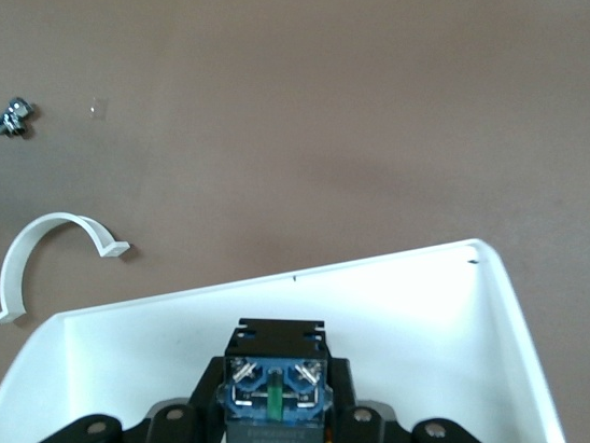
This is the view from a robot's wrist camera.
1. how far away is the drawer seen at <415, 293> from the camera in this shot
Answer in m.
0.200 m.
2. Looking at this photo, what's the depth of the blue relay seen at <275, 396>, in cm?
13.6 cm.
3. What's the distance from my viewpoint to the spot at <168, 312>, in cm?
The spot at <168, 312> sits about 24.0 cm away.
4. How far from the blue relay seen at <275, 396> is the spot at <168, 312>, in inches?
~4.9 in
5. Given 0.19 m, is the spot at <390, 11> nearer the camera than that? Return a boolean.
False
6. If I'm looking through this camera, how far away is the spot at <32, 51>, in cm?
About 61.6 cm from the camera.
